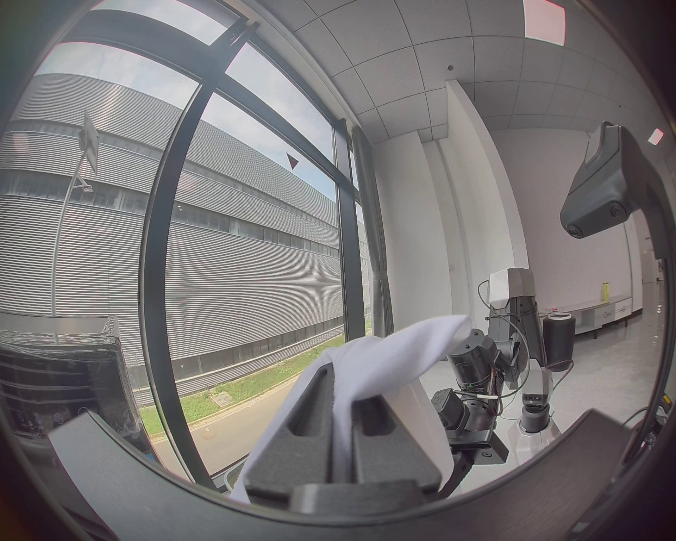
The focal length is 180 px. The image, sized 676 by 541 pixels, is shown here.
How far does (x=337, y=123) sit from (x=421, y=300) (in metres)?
2.22

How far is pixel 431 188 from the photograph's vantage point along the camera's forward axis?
72.75 inches

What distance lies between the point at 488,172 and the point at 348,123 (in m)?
1.61

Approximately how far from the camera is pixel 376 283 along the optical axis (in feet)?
6.04

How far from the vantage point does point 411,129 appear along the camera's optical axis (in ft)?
6.16

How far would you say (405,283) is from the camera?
195.7cm

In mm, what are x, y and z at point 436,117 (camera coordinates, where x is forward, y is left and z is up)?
(1641, -1215, 1890)

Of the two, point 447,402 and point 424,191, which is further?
point 424,191

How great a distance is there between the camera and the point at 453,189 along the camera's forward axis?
6.152ft

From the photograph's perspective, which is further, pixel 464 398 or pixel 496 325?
pixel 496 325

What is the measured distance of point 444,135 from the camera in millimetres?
1906

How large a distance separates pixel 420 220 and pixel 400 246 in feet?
1.21

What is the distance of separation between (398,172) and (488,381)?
2371 mm

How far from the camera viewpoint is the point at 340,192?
5.396ft

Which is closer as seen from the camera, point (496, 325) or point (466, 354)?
point (466, 354)

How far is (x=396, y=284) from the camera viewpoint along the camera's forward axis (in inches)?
78.90

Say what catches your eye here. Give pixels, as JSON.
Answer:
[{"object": "cloth", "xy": [395, 352]}]

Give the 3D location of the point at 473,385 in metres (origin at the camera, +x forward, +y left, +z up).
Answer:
(0.169, -0.167, -0.139)
